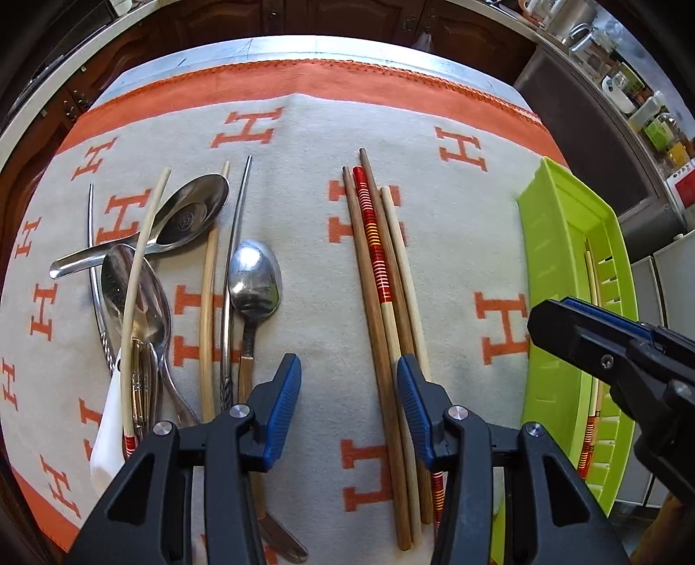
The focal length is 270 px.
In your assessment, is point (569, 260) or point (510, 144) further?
point (510, 144)

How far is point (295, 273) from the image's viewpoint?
13.9cm

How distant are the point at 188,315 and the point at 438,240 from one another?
15.1 cm

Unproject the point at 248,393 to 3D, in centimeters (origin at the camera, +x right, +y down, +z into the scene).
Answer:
(-4.7, 4.7, 11.6)

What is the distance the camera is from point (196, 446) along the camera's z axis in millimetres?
63

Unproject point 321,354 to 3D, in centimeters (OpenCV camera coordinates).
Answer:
(-1.2, 2.9, 13.0)

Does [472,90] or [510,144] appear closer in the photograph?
[510,144]

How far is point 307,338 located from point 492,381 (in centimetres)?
11.1

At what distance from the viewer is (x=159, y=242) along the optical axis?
0.13 metres

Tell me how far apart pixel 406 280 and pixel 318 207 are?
0.07 metres

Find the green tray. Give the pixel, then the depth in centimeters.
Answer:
(560, 260), 12.5 centimeters

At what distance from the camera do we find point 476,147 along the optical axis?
0.19 metres

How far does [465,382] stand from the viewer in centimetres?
13.5

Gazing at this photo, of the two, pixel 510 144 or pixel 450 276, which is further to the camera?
pixel 510 144

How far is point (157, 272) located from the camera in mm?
128

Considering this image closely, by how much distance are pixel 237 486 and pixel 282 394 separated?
0.04 metres

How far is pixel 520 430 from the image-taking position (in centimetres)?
6.7

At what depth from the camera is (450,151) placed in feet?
0.60
